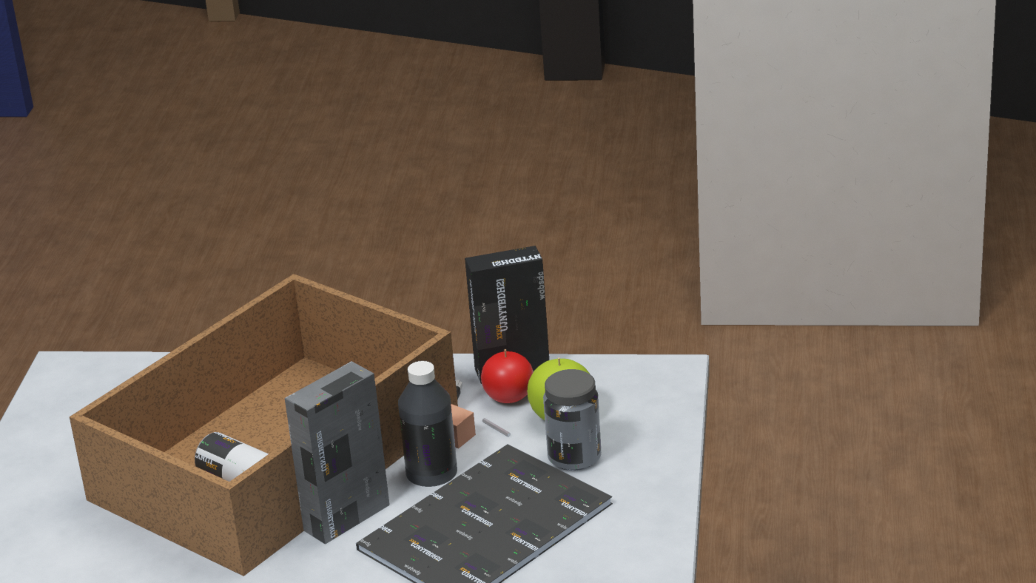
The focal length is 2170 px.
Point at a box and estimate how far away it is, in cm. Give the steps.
Position in the image: (508, 305)
Edges: (470, 318), (546, 311)
Size in the image = sqrt((546 - 470)**2 + (318 - 311)**2) = 76 px
Real size ~ 9.6 cm
Distance = focal length * real size / size in the image = 2170 * 9.6 / 76 = 274.1 cm
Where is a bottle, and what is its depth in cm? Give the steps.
Position in the image: (427, 428)
Edges: (400, 426), (452, 421)
Size in the image = sqrt((452 - 400)**2 + (426 - 421)**2) = 52 px
Real size ~ 6.1 cm
Distance = focal length * real size / size in the image = 2170 * 6.1 / 52 = 254.6 cm
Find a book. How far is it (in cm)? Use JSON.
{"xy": [485, 521], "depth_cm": 245.9}
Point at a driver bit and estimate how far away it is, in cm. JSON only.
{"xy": [496, 427], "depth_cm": 263.1}
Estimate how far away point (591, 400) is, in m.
2.513
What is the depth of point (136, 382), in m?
2.562
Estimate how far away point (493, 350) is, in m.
2.702
